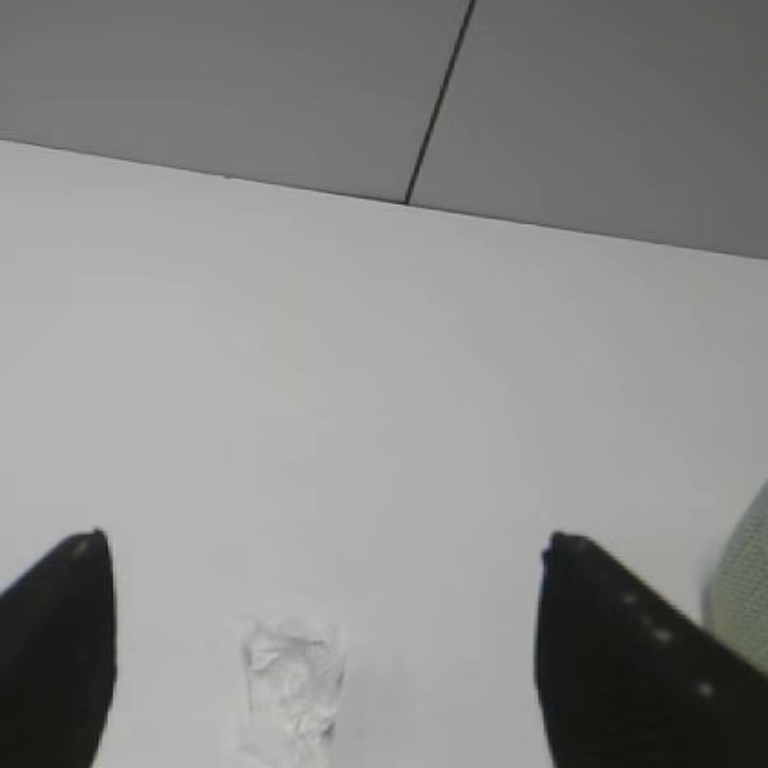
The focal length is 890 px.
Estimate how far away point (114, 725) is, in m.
0.360
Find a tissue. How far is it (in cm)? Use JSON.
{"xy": [290, 708], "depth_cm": 35.3}
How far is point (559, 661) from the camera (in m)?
0.109
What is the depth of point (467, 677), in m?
0.399
